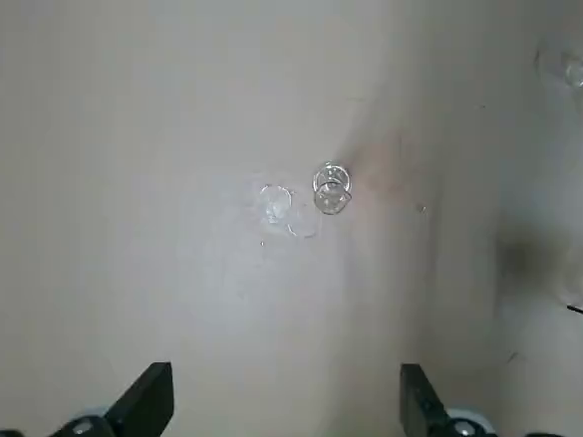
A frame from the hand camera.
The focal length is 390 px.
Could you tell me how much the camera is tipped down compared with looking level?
About 80 deg
